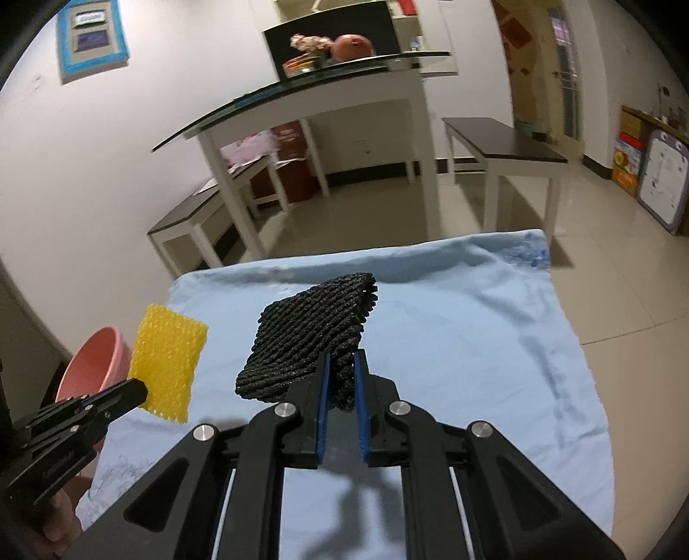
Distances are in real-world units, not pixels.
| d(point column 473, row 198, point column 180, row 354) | 1573 millimeters |
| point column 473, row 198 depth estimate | 1331 millimeters |
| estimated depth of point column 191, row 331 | 158 millimeters |
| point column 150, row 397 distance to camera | 141 millimeters |
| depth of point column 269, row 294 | 322 millimeters |
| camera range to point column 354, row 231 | 1331 millimeters |
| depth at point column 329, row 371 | 103 millimeters |
